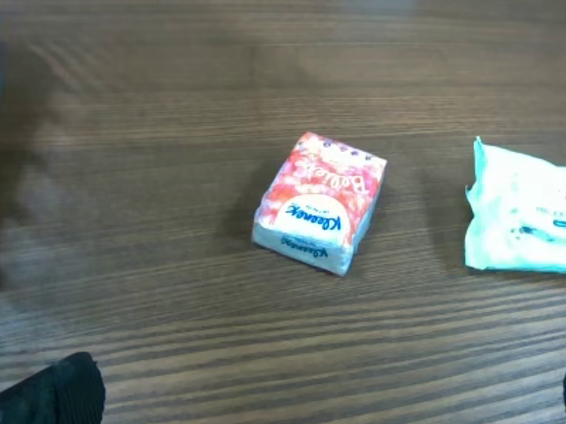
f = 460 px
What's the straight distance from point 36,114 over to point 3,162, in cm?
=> 4.0 centimeters.
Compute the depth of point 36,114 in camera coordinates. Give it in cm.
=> 29.7 centimeters.
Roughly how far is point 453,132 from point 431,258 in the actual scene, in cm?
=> 11.7 centimeters.
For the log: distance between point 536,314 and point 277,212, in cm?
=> 15.8 centimeters.
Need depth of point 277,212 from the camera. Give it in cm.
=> 23.9 centimeters.
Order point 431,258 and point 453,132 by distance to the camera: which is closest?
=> Point 431,258.
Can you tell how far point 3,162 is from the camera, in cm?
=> 27.3 centimeters.
